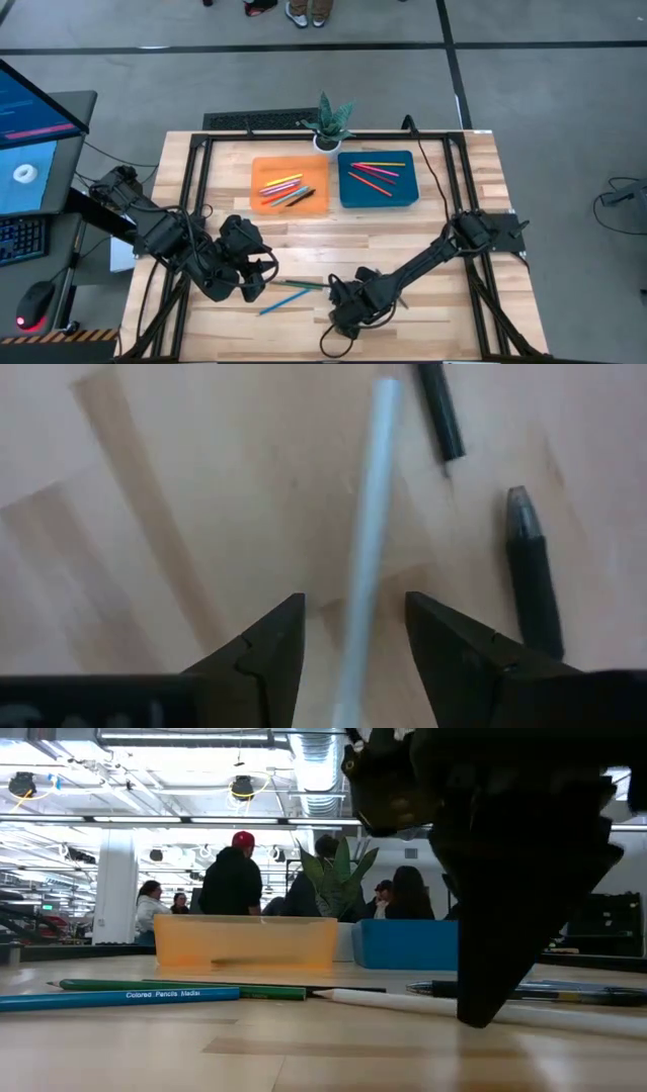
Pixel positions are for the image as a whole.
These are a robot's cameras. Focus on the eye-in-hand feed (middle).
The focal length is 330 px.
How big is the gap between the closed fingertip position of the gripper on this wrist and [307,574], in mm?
19

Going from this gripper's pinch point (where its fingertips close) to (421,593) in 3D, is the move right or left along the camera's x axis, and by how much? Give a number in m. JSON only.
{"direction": "right", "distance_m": 0.021}

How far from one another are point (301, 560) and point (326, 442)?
1.54 inches

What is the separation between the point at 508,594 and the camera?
0.353ft

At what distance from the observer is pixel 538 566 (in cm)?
10.1

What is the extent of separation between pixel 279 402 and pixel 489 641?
0.293ft

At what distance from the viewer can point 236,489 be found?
107mm

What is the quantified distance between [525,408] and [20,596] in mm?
181

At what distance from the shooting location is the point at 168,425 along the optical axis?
0.106m

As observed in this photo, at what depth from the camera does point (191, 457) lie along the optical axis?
4.20 inches

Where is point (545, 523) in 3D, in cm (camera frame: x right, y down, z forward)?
(7.1, -0.8, 10.5)

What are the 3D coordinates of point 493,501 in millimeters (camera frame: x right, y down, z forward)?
(54, -15, 105)

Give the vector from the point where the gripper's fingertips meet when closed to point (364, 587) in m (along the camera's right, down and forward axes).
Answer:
(0.002, -0.006, 0.000)

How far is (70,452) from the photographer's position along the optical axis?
0.108 meters

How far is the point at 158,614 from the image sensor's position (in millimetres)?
114

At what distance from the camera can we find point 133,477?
10.8 cm

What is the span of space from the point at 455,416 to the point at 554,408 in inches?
1.20

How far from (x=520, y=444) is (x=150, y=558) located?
127mm

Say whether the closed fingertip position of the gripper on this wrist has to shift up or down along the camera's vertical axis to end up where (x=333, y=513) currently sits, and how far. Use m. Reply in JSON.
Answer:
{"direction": "up", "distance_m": 0.030}

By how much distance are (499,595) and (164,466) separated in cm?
11.8

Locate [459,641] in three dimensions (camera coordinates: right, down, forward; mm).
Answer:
(29, 20, 72)

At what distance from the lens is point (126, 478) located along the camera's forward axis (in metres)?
0.108
